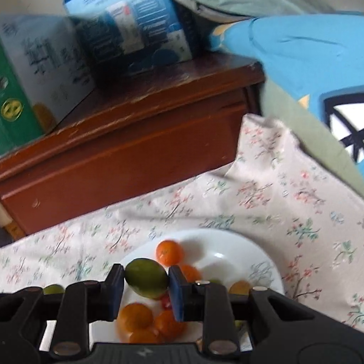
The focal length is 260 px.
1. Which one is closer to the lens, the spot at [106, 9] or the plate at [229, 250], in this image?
the plate at [229, 250]
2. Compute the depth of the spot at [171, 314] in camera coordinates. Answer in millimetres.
~223 mm
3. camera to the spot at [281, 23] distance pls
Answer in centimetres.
~24.3 cm
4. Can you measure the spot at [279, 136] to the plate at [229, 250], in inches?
~6.3 in
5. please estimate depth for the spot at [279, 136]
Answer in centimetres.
~32.8 cm
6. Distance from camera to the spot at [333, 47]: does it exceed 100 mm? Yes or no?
yes
